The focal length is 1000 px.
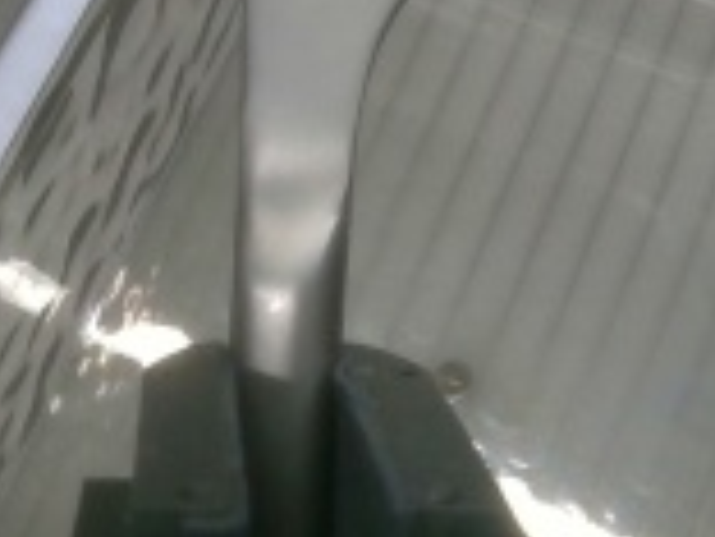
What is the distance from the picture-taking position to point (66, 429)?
7.81 inches

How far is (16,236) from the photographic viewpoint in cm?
14.7

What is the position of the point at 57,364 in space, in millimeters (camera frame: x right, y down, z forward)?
(-60, 19, 193)

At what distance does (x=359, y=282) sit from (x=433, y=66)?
54mm

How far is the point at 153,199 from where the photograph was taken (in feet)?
0.71

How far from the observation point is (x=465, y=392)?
0.696ft

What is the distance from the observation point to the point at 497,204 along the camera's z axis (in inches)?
8.92

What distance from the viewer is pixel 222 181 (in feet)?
0.72

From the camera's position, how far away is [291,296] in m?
0.09

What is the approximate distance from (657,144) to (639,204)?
15 mm

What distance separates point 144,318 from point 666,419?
0.11 meters

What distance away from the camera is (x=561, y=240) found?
0.23 m

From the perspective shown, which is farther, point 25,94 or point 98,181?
point 25,94

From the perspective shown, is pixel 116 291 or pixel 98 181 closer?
pixel 98 181

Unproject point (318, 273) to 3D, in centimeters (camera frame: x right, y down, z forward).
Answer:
(-0.4, 0.0, 8.6)

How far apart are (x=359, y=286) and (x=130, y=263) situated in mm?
49

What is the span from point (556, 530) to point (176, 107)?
4.55 inches

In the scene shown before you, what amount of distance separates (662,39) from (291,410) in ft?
0.61

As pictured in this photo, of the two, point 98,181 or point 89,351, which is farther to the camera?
point 89,351

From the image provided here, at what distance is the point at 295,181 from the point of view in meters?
0.09

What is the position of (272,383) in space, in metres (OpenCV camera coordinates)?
(-0.007, 0.010, 0.084)
